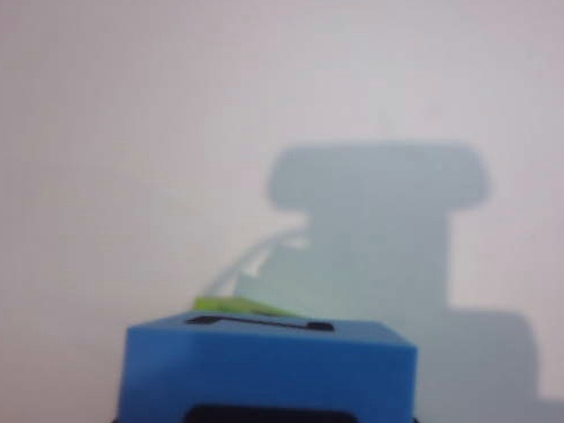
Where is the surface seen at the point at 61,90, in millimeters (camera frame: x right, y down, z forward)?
(-100, -55, 248)

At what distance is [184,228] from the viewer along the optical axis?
223 millimetres

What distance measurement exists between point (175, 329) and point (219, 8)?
18.1 centimetres

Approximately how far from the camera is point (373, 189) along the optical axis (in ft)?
0.681

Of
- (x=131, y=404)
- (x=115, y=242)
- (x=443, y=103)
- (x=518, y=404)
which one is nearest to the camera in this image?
(x=131, y=404)

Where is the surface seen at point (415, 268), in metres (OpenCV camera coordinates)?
(0.052, 0.022, 0.198)

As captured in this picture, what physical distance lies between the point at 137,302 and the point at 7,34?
146mm

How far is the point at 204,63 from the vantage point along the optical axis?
23.4 cm

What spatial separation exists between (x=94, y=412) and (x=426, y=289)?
144 mm

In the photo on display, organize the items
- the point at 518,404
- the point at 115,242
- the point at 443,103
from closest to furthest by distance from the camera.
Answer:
the point at 518,404, the point at 443,103, the point at 115,242

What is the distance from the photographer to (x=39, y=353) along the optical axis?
0.228m

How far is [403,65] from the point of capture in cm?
21.4

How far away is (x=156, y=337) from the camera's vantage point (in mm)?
95

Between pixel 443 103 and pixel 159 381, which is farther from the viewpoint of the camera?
pixel 443 103

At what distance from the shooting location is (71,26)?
253mm

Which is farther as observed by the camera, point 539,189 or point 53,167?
point 53,167

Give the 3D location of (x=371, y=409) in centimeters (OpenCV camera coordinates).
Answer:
(1.6, 3.6, 9.2)

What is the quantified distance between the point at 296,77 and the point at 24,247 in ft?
0.460

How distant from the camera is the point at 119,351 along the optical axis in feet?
0.723

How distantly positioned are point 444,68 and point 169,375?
0.556 feet

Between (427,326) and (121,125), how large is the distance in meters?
0.157

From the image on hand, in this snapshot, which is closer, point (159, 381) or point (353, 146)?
point (159, 381)

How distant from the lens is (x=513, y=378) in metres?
0.184
